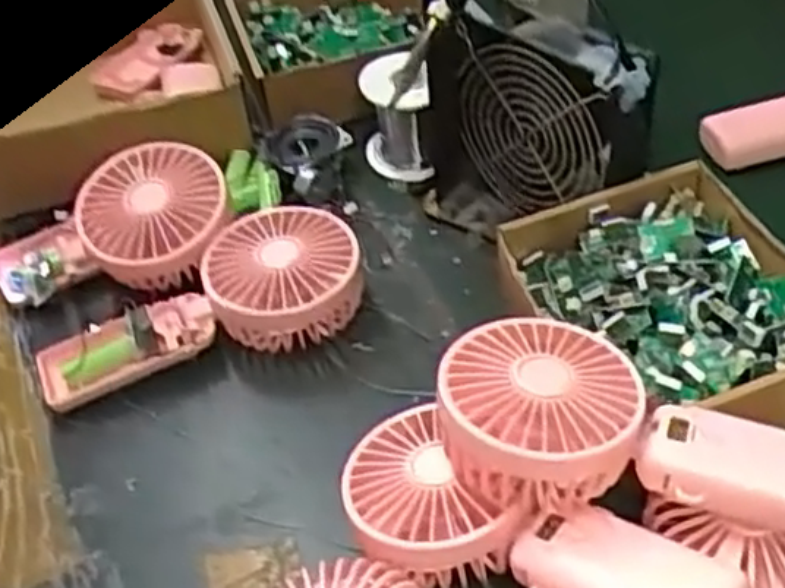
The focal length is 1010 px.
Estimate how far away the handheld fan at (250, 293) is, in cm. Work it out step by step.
Edges: (37, 354), (361, 266)
True size ≈ 19.0 cm
Apparent size = sqrt((361 - 37)^2 + (354 - 266)^2) = 336 px
Distance = focal length * true size / apparent size = 1010 * 19.0 / 336 = 57.1 cm
